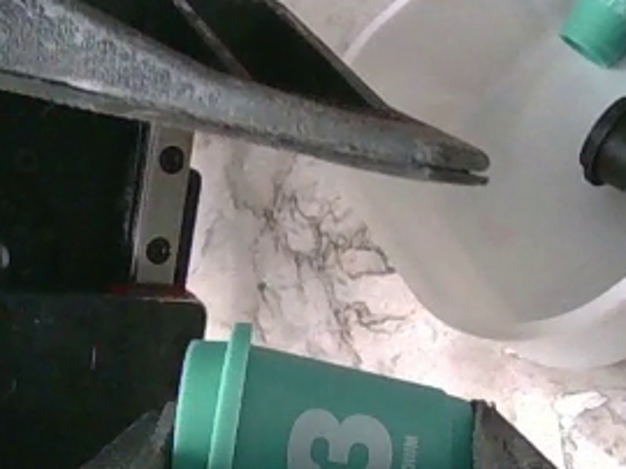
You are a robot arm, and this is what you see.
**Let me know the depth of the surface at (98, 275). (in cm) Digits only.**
20.0

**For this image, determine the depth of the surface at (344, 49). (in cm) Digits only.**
46.6

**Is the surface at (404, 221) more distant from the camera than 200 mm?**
Yes

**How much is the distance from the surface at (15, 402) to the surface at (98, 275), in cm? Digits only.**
3.4

